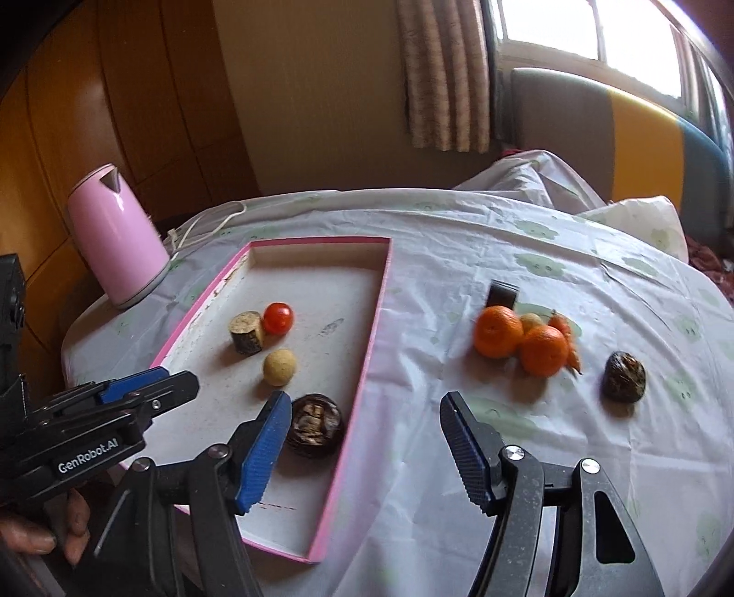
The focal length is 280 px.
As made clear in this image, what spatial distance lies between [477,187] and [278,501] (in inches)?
30.28

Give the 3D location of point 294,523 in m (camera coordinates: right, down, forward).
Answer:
(-0.042, 0.122, 0.134)

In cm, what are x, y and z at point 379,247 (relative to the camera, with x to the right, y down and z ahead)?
(1.6, -8.1, 30.5)

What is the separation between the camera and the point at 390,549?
117mm

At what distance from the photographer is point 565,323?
198 mm

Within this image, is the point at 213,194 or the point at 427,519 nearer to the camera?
the point at 427,519

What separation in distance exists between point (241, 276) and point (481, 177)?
647mm

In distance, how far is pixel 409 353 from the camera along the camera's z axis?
22.1 cm

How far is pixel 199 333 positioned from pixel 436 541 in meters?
0.280

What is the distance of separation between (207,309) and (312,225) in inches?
8.25

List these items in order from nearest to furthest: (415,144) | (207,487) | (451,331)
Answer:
(207,487)
(451,331)
(415,144)

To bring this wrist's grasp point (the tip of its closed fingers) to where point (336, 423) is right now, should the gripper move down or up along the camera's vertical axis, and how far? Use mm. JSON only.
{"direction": "down", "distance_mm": 26}

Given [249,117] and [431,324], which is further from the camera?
[249,117]

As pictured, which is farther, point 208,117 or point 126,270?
point 208,117

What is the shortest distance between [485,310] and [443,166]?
3.617ft

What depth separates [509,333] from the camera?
18.7 cm

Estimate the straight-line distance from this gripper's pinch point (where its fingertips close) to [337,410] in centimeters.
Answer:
5.1

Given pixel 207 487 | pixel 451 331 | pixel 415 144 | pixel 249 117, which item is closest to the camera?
pixel 207 487

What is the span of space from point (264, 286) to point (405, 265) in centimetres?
16.4

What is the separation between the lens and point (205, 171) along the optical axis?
3.928 feet

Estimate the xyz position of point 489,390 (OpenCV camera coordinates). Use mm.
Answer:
(91, 51, 188)

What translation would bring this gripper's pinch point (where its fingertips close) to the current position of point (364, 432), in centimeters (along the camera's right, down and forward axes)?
(-0.2, 3.8, 4.8)

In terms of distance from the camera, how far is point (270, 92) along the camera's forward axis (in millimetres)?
1103

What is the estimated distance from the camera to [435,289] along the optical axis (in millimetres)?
276

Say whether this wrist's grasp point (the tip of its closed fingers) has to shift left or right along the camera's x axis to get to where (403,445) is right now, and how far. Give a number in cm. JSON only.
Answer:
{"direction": "right", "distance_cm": 2.3}

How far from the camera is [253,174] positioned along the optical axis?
1549mm

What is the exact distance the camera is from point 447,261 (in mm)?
307
